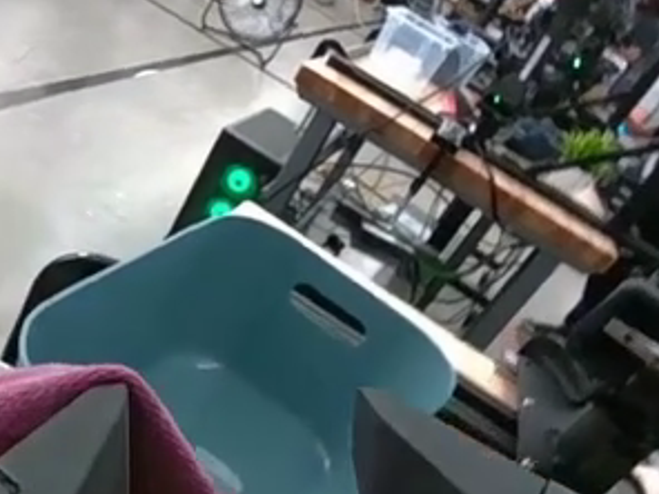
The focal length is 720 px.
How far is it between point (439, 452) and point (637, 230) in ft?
6.08

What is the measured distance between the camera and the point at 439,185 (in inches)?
69.76

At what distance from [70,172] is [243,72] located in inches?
97.43

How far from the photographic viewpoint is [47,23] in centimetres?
371.7

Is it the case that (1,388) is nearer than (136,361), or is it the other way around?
(1,388)

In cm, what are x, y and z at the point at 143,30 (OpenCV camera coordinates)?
(-116.9, -135.9, 447.2)

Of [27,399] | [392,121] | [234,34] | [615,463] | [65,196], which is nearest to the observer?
[27,399]

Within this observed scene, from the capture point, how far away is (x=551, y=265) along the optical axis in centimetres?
172.3

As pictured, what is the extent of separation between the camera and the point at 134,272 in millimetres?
394

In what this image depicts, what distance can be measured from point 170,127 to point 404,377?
10.103ft

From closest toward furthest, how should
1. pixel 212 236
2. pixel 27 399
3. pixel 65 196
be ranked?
pixel 27 399
pixel 212 236
pixel 65 196

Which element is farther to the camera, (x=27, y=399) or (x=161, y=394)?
(x=161, y=394)

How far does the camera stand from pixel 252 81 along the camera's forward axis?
15.592 feet

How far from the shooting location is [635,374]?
0.49 m

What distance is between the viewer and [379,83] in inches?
74.10

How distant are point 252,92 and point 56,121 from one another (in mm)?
1861

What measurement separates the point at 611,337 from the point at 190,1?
5.43m

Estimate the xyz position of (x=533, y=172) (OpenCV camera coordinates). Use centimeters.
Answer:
(47.5, -17.5, 185.6)

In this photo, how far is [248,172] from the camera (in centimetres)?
228.9

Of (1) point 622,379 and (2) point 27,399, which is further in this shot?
(1) point 622,379

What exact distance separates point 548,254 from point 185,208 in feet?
3.93

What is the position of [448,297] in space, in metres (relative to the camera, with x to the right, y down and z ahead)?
(0.466, 0.208, 3.052)

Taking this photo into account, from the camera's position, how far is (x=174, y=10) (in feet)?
16.95
